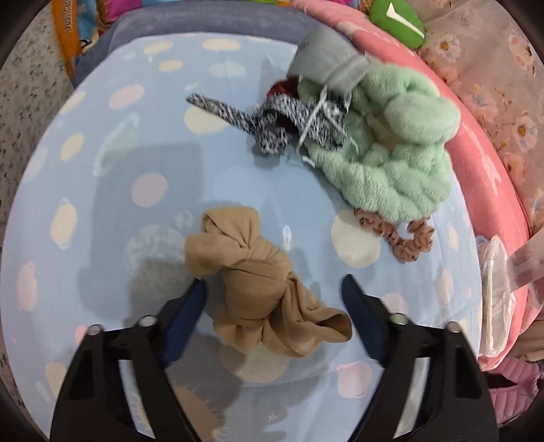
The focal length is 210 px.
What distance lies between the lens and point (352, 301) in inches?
3.78

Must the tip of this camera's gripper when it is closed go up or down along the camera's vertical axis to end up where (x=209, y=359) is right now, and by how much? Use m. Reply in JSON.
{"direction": "down", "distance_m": 0.057}

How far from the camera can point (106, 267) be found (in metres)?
0.113

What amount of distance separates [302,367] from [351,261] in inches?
3.69

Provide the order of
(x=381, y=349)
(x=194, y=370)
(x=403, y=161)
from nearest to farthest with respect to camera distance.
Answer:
(x=381, y=349), (x=194, y=370), (x=403, y=161)

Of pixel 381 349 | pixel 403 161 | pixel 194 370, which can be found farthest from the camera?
pixel 403 161

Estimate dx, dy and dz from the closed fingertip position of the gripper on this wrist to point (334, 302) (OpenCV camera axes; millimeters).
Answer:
(48, 28, 17)

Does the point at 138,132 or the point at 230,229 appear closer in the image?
the point at 230,229

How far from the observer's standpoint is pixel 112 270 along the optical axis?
0.375 feet

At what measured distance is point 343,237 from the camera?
0.169 metres

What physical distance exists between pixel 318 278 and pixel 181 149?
15.4 centimetres

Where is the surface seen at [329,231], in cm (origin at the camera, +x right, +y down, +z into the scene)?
(4.6, 0.9, 16.8)

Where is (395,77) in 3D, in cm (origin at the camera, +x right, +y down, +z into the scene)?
(10.1, -11.8, 11.9)

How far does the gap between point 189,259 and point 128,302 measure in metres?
0.066

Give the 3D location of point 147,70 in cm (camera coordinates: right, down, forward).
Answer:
(-17.0, -20.3, 19.0)

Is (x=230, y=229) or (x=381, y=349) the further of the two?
(x=230, y=229)

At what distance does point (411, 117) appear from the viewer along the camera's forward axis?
0.355ft

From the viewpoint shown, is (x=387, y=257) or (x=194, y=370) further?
(x=387, y=257)

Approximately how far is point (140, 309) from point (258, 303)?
8.6 centimetres

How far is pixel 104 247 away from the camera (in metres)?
0.118

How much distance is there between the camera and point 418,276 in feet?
0.583

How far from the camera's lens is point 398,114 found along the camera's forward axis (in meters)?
0.112

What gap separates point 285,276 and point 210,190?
9.0 cm

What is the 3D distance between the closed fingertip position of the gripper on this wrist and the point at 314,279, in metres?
0.038

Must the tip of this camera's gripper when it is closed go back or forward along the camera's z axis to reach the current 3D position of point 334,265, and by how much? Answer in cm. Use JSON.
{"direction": "forward", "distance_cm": 2.8}

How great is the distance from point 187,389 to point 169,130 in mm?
212

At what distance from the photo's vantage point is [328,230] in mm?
168
